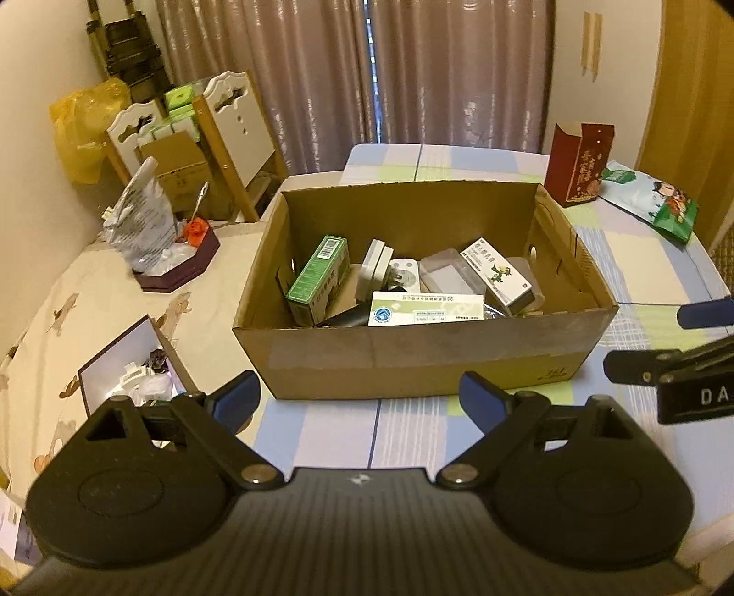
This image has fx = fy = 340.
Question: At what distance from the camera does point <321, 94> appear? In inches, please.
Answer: 55.4 inches

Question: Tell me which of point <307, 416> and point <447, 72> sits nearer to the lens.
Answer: Point <307, 416>

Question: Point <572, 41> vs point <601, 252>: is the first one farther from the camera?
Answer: Yes

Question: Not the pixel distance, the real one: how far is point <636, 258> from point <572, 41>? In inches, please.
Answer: 39.6 inches

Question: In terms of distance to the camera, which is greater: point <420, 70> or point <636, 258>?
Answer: Point <420, 70>

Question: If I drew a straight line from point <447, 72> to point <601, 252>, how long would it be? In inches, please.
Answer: 48.2 inches

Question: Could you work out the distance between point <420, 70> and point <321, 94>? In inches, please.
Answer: 18.6 inches

